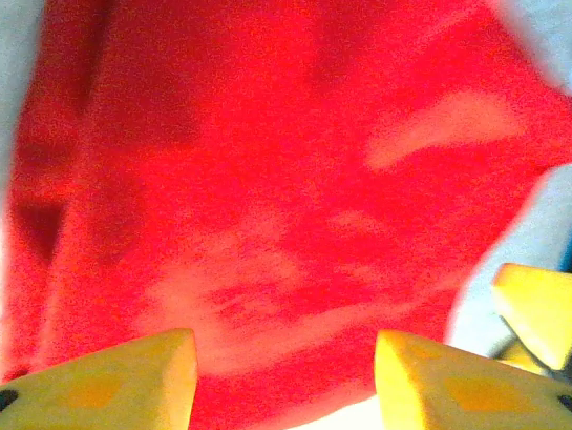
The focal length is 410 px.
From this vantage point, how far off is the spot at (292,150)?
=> 16.2 centimetres.
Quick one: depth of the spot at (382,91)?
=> 18.6 centimetres.
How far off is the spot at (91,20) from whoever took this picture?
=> 10.5 centimetres.
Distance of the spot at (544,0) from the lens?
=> 27.0 centimetres.
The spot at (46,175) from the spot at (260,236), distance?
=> 8.0 centimetres.
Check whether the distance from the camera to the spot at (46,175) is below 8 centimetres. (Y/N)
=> N.
